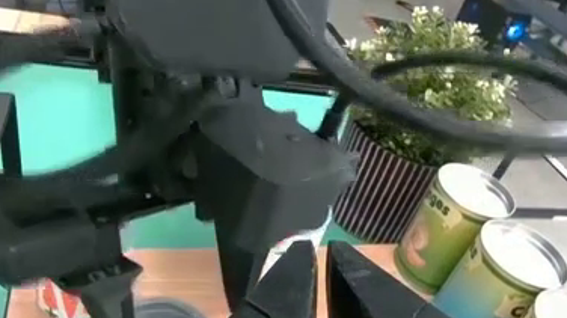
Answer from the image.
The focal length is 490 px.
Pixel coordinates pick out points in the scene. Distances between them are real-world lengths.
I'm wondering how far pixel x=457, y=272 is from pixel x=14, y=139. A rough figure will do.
Around 329 millimetres.
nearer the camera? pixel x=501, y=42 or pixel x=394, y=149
Pixel x=394, y=149.
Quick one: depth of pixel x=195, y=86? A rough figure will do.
Around 201 millimetres.
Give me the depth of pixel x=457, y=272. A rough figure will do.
Around 381 millimetres.
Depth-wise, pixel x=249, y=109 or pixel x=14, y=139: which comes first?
Pixel x=249, y=109.
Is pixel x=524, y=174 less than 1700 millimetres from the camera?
No.
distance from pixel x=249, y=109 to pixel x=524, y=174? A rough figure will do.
Around 2565 millimetres.
